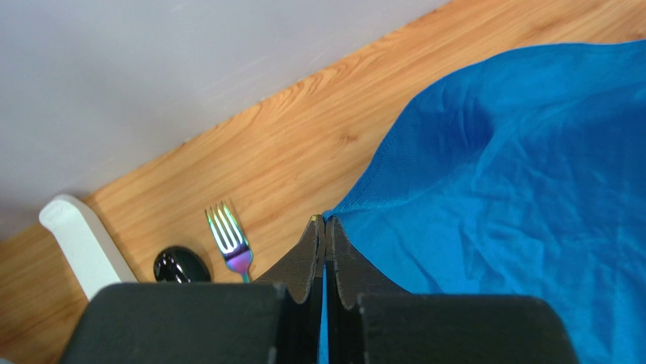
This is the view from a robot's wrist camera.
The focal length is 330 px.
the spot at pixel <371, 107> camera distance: 33 cm
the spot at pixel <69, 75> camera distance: 22 cm
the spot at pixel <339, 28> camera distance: 32 cm
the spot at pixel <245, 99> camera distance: 33 cm
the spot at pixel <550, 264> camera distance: 25 cm
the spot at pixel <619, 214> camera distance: 26 cm
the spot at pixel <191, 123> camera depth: 31 cm
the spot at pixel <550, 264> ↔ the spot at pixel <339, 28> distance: 28 cm
